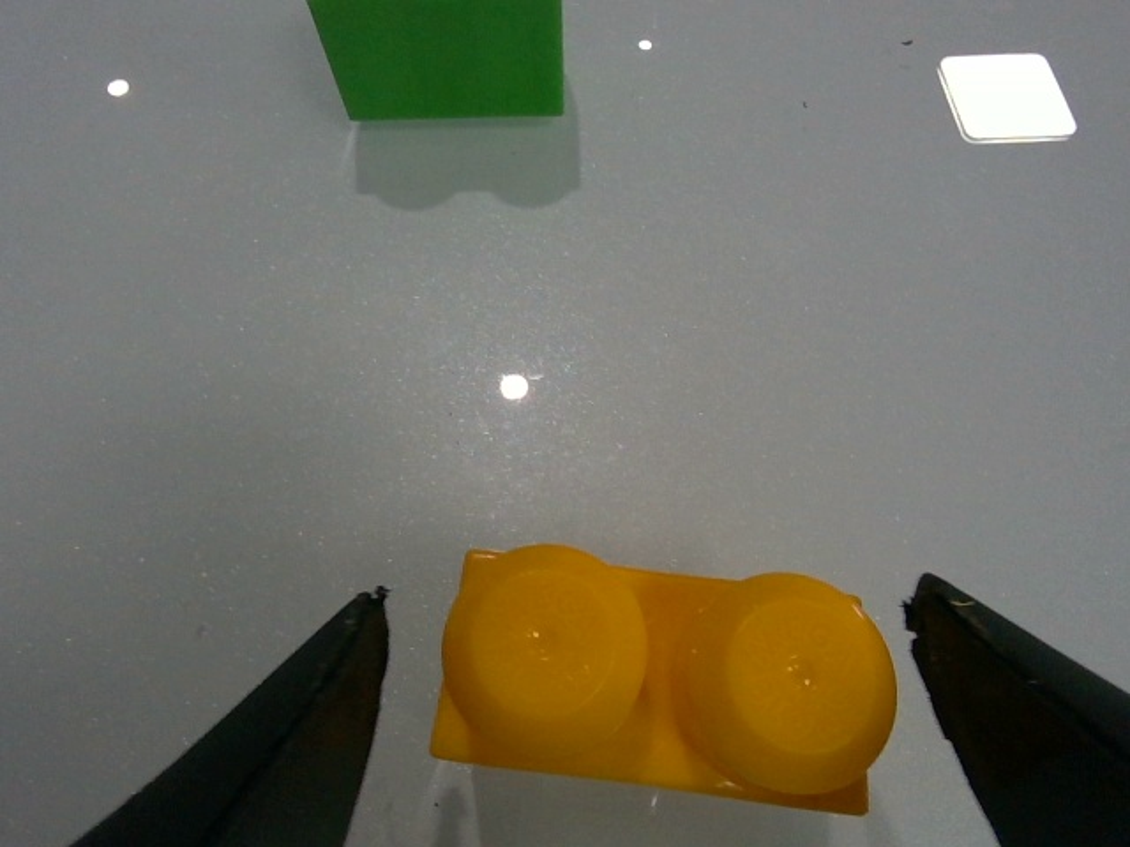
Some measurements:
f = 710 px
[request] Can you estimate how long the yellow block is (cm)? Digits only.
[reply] 5.8
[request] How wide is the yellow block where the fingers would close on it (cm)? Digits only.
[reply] 2.9
